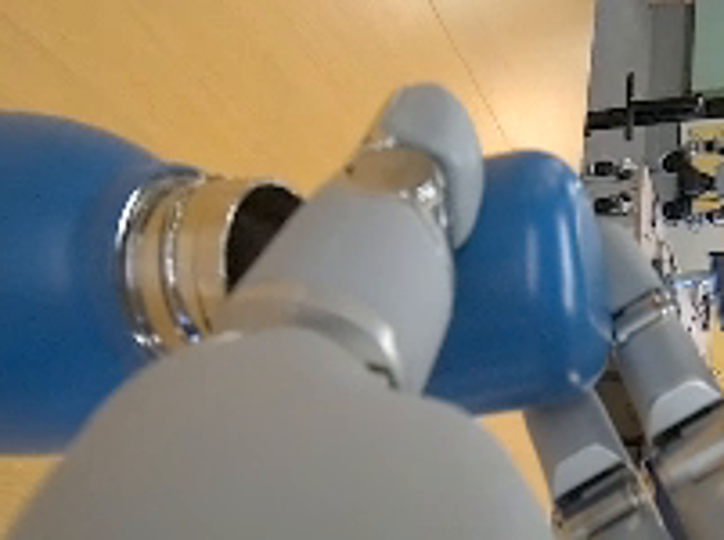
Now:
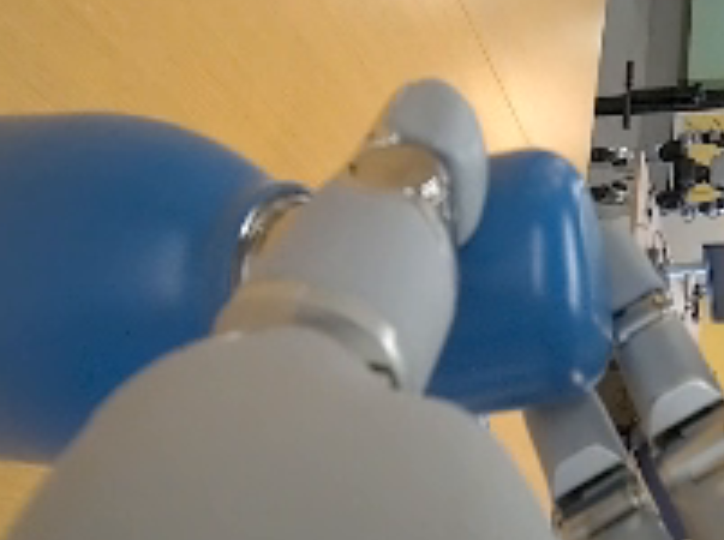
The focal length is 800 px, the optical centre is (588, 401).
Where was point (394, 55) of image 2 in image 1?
[371, 73]
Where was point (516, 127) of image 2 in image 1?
[504, 138]
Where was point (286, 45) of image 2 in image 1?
[253, 64]
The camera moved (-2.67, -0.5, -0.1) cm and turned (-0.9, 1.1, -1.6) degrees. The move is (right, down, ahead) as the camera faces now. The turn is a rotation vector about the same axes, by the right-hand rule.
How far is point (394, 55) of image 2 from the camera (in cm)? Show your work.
Same point in image 1: (371, 73)
Lens distortion: small, but non-square pixels can throw off triangulation
Depth ≈ 62.5 cm
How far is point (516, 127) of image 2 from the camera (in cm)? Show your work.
Same point in image 1: (504, 138)
Lens distortion: small, but non-square pixels can throw off triangulation
Depth ≈ 90.5 cm
